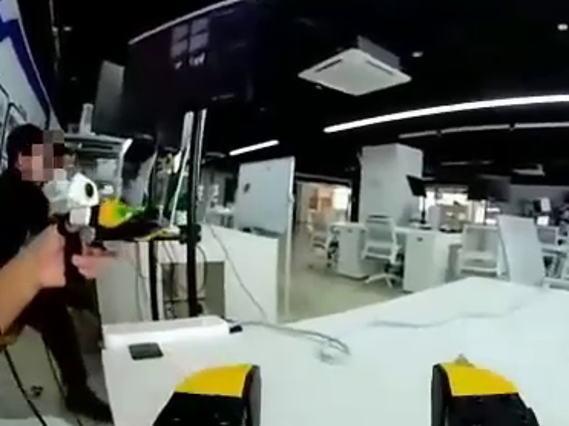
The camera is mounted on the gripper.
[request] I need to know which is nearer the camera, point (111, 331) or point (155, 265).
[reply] point (111, 331)
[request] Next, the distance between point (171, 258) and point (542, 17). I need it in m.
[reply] 3.62
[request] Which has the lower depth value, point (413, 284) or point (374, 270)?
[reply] point (413, 284)
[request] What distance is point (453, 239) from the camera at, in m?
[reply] 3.70
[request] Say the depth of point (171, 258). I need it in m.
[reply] 1.80
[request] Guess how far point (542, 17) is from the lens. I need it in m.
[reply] 1.85
